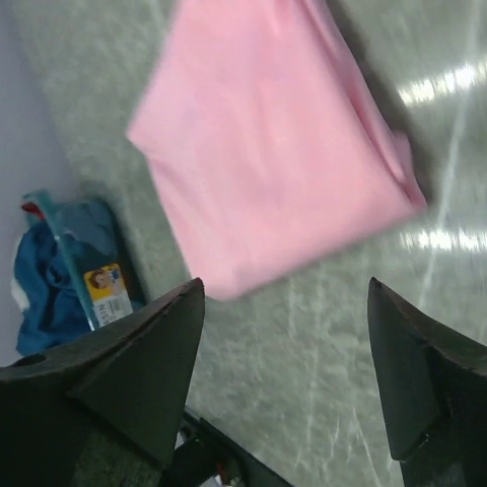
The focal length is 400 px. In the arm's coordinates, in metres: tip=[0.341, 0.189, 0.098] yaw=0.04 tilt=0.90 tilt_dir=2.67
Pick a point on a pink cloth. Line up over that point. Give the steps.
Pink cloth: at (280, 166)
Going straight down, the gripper lands at: (417, 224)
Gap right in the picture ≈ -0.080 m
Gap up in the picture ≈ 0.016 m
Picture right, in the arm's axes = (cos(yaw), sin(yaw)) = (cos(0.04), sin(0.04)) = (0.999, 0.040)
Picture up, in the arm's axes = (-sin(yaw), cos(yaw)) = (-0.040, 0.999)
Move = gap right × picture right + gap up × picture up = -0.080 × (0.999, 0.040) + 0.016 × (-0.040, 0.999) = (-0.081, 0.013) m
New position = tip + move = (0.341, 0.189) + (-0.081, 0.013) = (0.260, 0.202) m
Length of the move = √((-0.081)² + 0.013²) = 0.082 m
Already lined up (within 0.02 m)? 0.082 ≥ 0.02, so no
